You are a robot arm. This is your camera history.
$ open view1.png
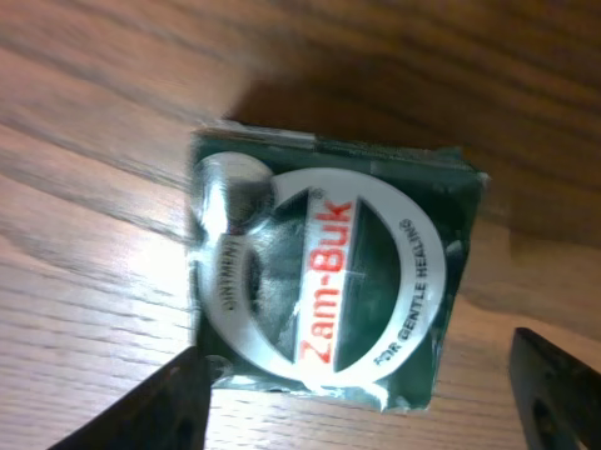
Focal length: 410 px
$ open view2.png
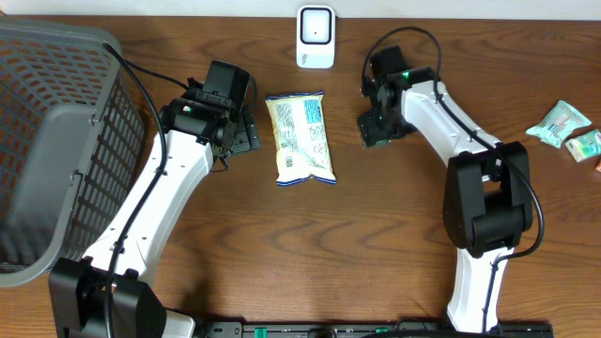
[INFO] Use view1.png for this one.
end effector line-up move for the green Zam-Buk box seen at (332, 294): Left by 0.3 centimeters / up by 2.4 centimeters.
